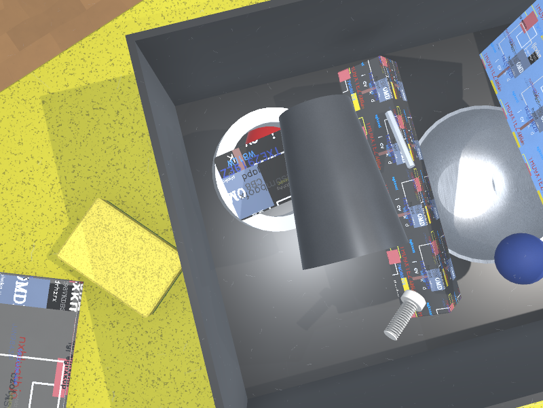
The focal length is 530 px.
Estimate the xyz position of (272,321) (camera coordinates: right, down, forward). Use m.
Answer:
(0.001, 0.112, 0.510)

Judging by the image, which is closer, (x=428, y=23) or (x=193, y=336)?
(x=428, y=23)

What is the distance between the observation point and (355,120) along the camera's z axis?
0.364m

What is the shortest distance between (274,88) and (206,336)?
0.275 meters

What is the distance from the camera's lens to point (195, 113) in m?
0.524

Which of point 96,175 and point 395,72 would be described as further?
point 96,175

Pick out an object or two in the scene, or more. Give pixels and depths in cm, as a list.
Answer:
- bolt (404, 313): 41.6 cm
- ball (520, 258): 42.8 cm
- bowl (479, 182): 52.0 cm
- box (404, 185): 42.7 cm

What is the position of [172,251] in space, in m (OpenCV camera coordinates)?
(-0.090, 0.044, 0.488)

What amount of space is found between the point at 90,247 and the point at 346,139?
10.46 inches

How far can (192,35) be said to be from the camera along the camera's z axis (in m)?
0.372

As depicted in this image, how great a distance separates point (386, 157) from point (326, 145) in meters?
0.101

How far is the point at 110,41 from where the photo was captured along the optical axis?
1.743ft

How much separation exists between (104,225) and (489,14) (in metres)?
0.404

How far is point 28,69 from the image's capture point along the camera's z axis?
124.3cm

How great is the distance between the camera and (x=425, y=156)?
505 mm

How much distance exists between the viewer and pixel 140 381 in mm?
506

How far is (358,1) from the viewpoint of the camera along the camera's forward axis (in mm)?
388

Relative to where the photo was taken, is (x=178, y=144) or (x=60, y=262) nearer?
(x=178, y=144)
